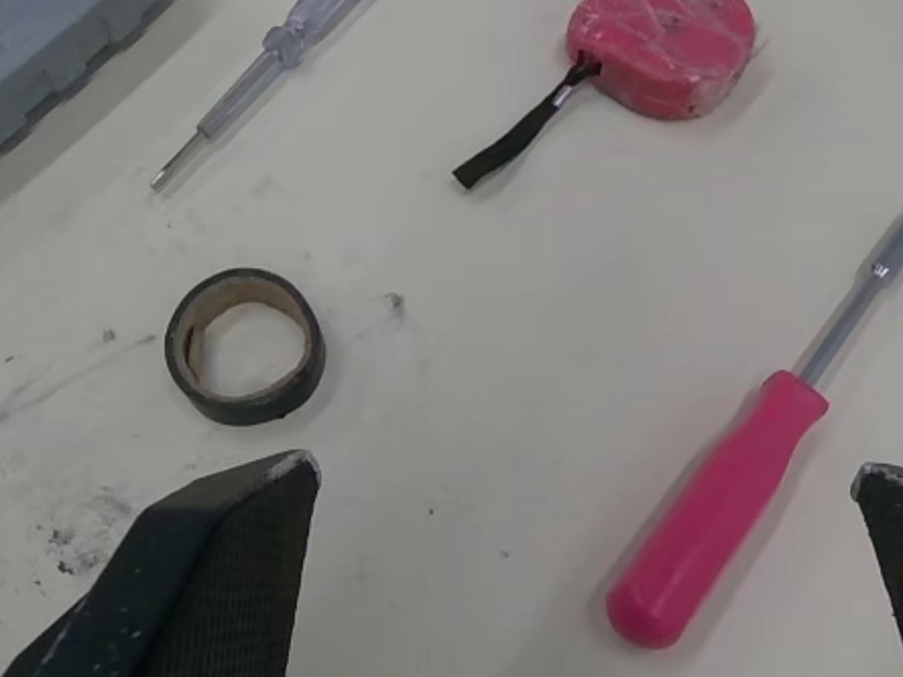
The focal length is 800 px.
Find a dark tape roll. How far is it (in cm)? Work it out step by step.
Location: (238, 287)
Endpoints: (201, 283), (288, 413)
Span in the image = √((288 − 201)² + (413 − 283)²) = 156 px
Actual span ≈ 4.4 cm
Distance = focal length × actual span ÷ span in the image = 800 × 4.4 ÷ 156 = 22.6 cm
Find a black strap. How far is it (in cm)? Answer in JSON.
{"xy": [515, 141], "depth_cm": 24.7}
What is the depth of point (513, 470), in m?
0.213
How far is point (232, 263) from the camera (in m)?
0.227
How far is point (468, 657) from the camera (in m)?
0.195
